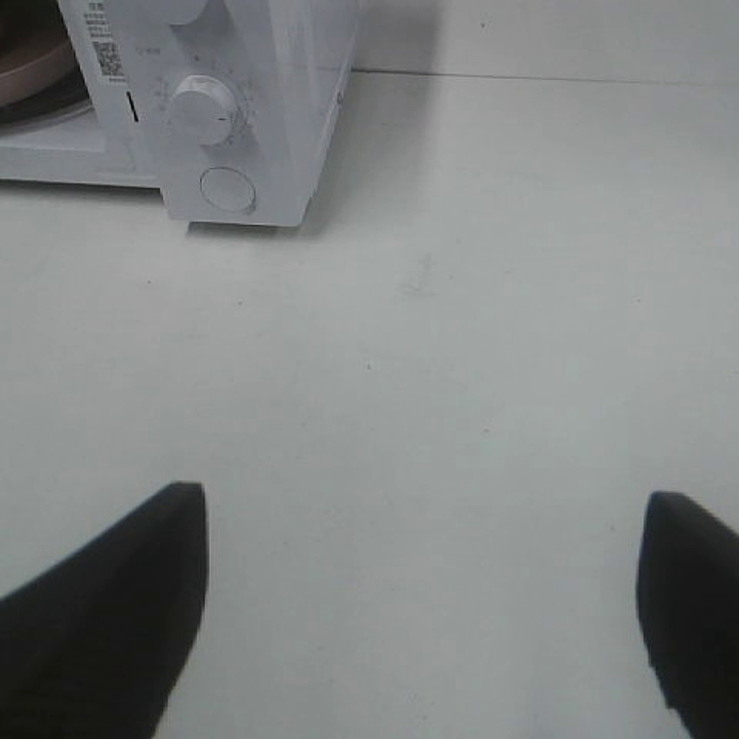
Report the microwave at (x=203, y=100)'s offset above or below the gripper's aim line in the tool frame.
0.042m up
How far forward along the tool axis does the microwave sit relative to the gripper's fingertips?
approximately 0.361m
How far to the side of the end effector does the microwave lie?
0.122m left
